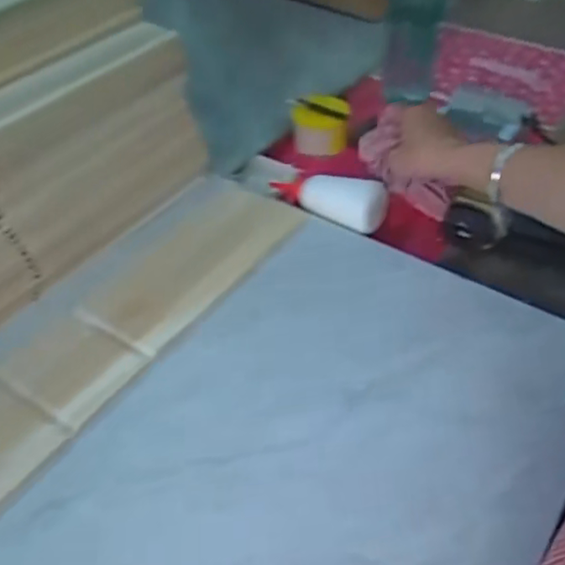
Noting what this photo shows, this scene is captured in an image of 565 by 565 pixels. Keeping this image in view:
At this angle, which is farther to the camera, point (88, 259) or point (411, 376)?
point (88, 259)

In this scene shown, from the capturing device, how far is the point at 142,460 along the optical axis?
501 millimetres

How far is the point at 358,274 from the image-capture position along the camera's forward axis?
26.37 inches

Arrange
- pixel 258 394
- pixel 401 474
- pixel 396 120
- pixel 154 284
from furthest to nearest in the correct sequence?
pixel 396 120 > pixel 154 284 > pixel 258 394 > pixel 401 474

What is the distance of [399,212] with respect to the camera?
749mm

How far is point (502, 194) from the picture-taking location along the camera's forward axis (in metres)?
0.575

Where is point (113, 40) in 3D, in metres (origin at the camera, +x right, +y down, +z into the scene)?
(-0.182, -0.261, 0.653)

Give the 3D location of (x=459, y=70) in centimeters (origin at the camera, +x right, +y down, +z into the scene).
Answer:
(30.3, -36.3, 104.7)

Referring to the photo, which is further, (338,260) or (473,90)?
(473,90)

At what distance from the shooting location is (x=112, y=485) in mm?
483

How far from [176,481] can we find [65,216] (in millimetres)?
304

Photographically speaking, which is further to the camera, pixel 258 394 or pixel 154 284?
pixel 154 284

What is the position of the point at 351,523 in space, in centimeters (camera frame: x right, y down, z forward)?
(5.4, 18.9, 46.6)

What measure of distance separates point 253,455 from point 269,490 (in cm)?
3.4

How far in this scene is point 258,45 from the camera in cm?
119.7

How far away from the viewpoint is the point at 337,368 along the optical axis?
0.575 m

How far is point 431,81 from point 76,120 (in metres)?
0.632

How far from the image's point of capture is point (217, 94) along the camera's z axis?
1128mm

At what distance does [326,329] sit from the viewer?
61.1 centimetres

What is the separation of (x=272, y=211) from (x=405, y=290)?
7.93 inches

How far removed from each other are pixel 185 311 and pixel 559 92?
2.455ft

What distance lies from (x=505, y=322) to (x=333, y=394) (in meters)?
0.199

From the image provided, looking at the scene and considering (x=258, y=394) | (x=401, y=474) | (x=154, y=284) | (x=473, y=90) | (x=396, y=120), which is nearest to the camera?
(x=401, y=474)
